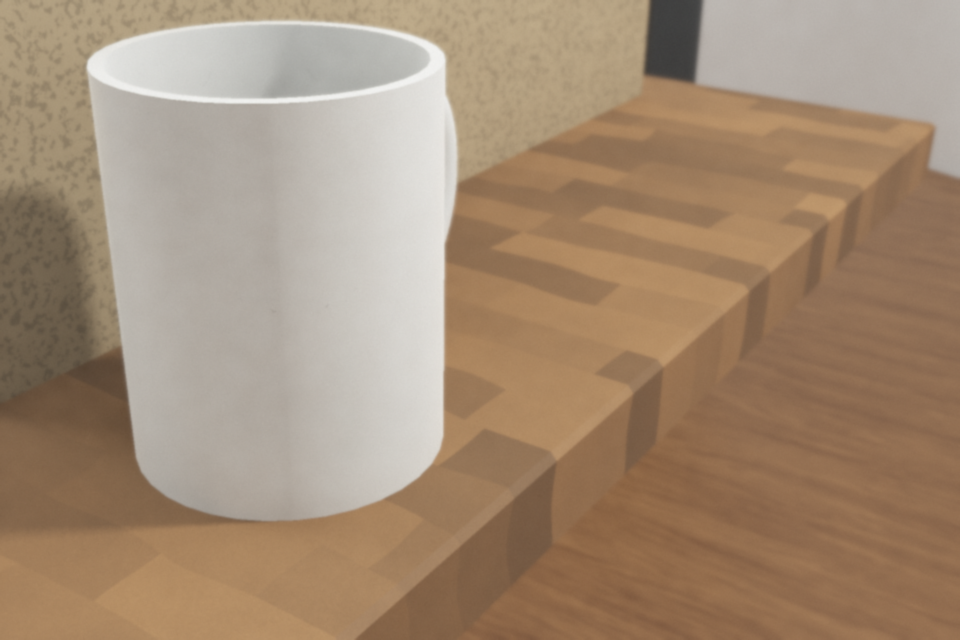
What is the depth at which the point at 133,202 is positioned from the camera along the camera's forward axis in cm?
24.3

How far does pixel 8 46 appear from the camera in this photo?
287 millimetres

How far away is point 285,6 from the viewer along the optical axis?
0.367 metres

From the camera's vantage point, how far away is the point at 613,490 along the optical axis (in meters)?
1.872

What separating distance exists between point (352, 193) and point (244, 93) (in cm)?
7.4

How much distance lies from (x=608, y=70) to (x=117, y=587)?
39.8 cm

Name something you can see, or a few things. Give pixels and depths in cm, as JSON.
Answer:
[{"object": "mug", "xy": [278, 259], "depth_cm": 23.9}]

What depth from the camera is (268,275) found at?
0.789 feet

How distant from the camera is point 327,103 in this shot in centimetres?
22.9

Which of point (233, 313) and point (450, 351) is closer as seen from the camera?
point (233, 313)

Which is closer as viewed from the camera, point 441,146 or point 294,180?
point 294,180

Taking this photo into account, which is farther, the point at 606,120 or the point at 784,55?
the point at 784,55

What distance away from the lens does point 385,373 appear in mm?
262

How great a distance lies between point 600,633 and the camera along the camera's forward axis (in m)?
1.565

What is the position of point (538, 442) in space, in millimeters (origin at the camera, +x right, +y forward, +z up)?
(15, 299, -31)

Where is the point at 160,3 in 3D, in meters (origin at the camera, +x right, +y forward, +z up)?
(-0.088, 0.324, 0.087)

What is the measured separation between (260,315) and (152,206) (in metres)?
0.031

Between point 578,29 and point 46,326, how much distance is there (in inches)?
11.91
